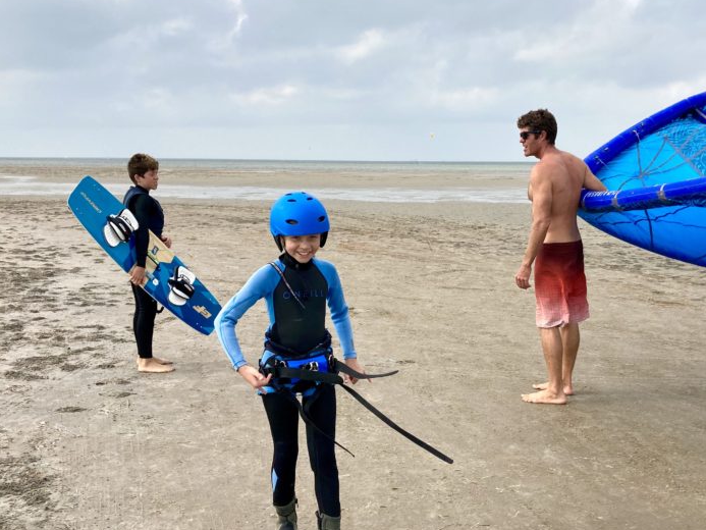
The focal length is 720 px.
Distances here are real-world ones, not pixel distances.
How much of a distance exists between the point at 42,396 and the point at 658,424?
4799mm

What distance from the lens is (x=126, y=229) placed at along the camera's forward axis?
23.4ft

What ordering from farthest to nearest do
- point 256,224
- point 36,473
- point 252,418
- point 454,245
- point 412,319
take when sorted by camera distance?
point 256,224 > point 454,245 > point 412,319 > point 252,418 > point 36,473

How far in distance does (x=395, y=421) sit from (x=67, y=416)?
2.43 meters

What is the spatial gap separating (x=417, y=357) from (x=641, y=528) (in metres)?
3.50

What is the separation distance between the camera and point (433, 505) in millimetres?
4097

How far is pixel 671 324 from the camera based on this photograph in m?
8.44

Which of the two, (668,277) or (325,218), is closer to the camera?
(325,218)

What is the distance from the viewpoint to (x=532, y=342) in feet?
25.4

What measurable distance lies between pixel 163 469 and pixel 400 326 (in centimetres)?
414

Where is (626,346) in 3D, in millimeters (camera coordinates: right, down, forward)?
(2927, 865, 7547)

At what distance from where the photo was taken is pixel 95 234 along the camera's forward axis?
24.3 feet

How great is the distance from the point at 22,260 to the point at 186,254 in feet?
8.53

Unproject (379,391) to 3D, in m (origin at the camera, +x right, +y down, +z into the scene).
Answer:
(0.23, 1.07, 6.07)

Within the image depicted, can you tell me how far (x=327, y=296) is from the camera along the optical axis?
365cm

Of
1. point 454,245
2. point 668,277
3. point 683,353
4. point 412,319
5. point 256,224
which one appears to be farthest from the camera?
point 256,224

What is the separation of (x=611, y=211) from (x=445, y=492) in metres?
2.89

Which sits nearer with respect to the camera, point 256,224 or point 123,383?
point 123,383

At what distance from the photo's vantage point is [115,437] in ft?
16.7

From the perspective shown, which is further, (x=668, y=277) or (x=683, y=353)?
(x=668, y=277)

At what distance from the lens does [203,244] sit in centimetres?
1482

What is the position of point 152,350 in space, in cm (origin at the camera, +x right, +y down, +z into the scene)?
(-193, 83, 713)

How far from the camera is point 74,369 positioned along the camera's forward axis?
6.61m
